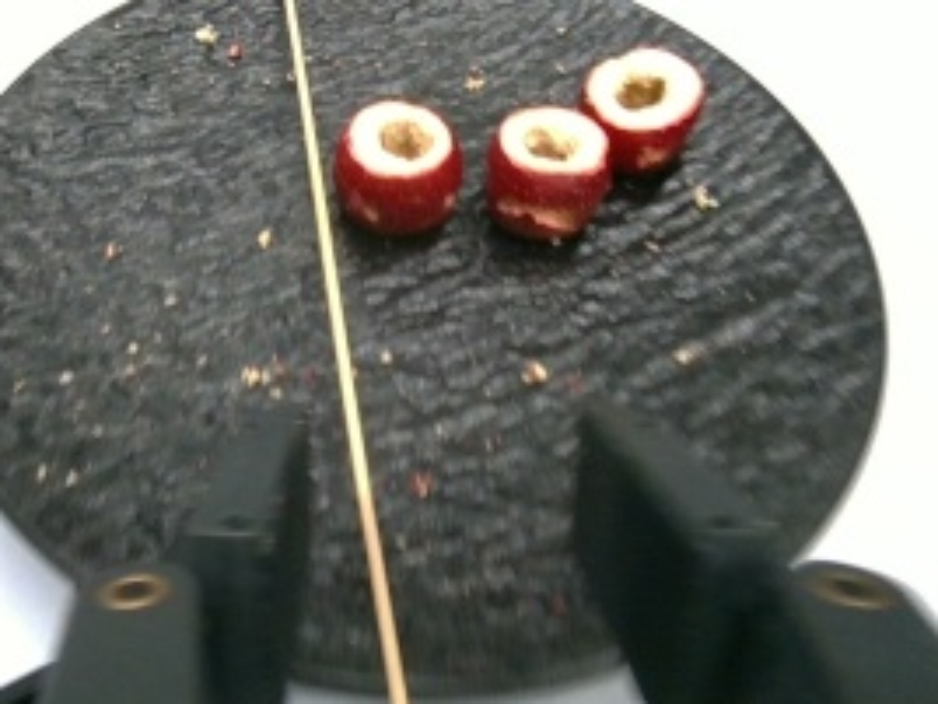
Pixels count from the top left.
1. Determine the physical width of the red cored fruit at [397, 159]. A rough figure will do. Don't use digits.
three centimetres
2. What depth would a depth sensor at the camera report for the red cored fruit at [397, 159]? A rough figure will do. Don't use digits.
seventeen centimetres
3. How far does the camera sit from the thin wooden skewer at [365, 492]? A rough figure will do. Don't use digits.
fifteen centimetres
